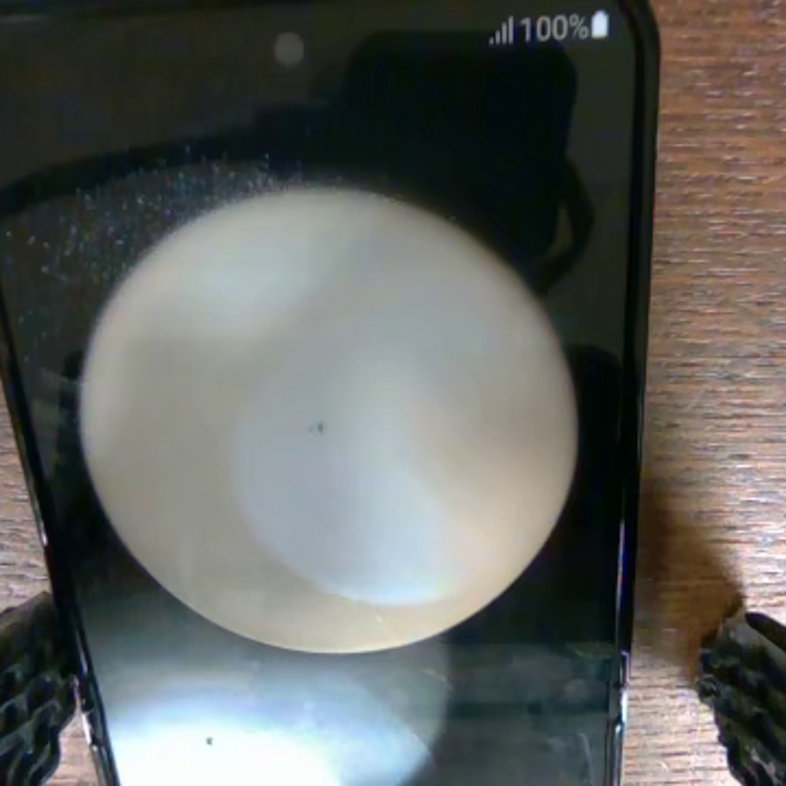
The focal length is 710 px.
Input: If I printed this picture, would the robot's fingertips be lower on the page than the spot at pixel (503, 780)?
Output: no
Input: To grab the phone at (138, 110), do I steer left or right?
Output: left
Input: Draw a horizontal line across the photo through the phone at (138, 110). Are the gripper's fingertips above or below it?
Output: below
